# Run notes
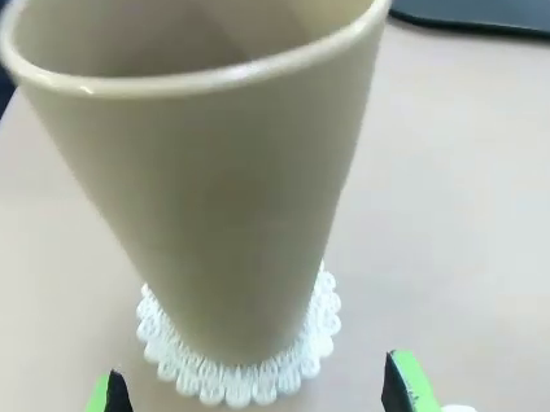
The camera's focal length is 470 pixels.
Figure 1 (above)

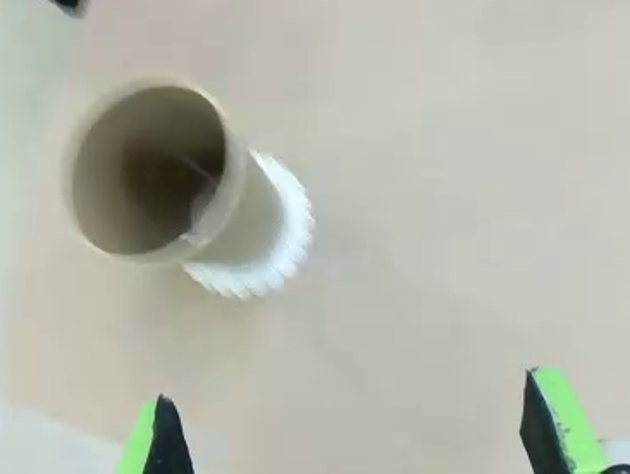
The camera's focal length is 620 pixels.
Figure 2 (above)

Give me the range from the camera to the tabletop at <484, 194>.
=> Roughly 15.8 in.
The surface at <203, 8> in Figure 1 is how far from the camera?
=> It's roughly 5.6 in from the lens.
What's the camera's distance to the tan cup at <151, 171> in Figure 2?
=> It's about 13.7 in away.
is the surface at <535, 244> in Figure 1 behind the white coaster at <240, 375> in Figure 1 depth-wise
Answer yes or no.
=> yes
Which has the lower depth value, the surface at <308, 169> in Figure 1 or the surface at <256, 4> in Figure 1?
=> The surface at <308, 169> in Figure 1 is closer to the camera.
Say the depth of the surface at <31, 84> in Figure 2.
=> That's 59.1 in.
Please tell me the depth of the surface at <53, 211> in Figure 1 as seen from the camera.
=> 10.4 in.
